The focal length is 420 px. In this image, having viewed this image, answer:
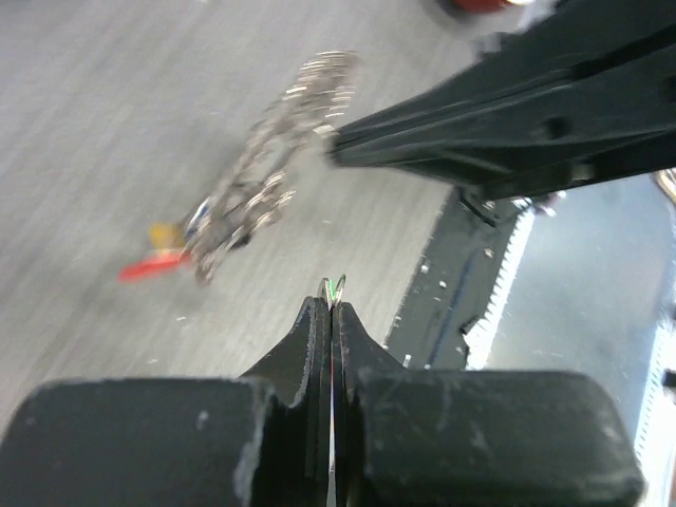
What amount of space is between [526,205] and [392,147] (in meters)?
0.410

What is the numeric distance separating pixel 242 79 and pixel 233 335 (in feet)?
0.678

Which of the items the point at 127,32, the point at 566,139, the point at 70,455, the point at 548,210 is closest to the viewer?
the point at 70,455

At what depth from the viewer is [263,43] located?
1.150 feet

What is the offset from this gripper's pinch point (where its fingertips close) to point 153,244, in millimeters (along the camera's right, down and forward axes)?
(-129, -26, 147)

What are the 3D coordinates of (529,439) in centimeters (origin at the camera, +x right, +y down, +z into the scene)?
(1.5, 1.4, 3.1)

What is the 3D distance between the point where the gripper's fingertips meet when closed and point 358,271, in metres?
0.232

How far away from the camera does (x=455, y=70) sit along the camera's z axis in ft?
1.529

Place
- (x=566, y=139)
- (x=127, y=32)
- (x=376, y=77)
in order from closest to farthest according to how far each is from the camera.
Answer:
(x=566, y=139), (x=127, y=32), (x=376, y=77)

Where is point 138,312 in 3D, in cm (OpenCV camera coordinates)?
(-14.0, 3.9, 28.8)

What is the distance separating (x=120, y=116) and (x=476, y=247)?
0.359 meters

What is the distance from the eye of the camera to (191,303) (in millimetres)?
306

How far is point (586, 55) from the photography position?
0.420 ft

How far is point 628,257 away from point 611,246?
0.166 feet

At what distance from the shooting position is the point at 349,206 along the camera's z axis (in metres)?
0.381

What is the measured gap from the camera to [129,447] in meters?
0.031

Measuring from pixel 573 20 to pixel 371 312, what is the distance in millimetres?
287

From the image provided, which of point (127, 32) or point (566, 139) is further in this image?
point (127, 32)

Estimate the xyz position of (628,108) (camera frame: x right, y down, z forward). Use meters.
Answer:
(0.088, -0.045, 0.124)

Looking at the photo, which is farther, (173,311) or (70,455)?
(173,311)

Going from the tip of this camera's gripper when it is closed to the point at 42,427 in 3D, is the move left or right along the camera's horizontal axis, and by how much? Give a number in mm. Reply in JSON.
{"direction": "left", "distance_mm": 19}

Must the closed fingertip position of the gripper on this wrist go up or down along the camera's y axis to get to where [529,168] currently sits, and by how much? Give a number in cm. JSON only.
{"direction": "up", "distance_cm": 5.5}

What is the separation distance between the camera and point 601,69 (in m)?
0.129

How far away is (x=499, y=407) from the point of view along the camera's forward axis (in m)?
0.033

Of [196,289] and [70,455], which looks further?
[196,289]

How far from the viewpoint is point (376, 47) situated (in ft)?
1.348

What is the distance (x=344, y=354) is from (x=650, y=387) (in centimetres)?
72.9
